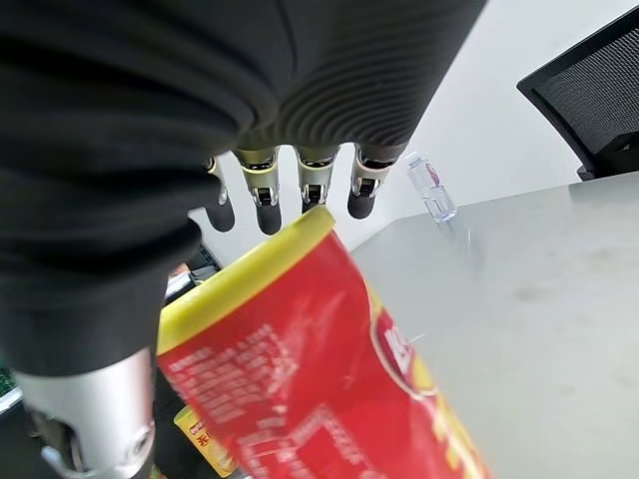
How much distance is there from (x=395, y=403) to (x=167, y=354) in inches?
2.62

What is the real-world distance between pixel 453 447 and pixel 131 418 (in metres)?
0.10

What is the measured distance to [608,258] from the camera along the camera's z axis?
32.4cm

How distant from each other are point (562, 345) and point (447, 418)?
0.23 meters

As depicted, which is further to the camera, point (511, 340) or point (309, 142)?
point (511, 340)

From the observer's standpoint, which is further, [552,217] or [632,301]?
[552,217]

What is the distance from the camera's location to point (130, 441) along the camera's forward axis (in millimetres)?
73

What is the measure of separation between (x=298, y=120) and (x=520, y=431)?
0.27 m

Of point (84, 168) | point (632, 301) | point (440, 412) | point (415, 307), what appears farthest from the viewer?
point (415, 307)

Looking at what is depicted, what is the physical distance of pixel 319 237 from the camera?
9.1 centimetres

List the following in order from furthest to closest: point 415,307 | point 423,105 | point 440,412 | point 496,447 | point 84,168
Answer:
point 415,307
point 496,447
point 440,412
point 423,105
point 84,168

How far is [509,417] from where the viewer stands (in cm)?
23.9

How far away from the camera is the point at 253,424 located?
86 millimetres

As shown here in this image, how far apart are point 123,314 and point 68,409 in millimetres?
24

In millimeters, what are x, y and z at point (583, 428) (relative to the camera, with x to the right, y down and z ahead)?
(183, 114, 204)

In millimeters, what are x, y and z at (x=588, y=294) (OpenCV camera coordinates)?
(270, 38, 298)

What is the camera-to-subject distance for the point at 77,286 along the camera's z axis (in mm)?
52

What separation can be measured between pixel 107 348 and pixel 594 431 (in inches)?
11.04

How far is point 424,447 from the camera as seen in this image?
0.325ft

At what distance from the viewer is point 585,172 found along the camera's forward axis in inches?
20.54

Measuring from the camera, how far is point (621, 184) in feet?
1.42

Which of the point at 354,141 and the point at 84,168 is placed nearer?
the point at 84,168

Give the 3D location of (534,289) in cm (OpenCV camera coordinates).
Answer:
(25.3, 3.9, 34.6)
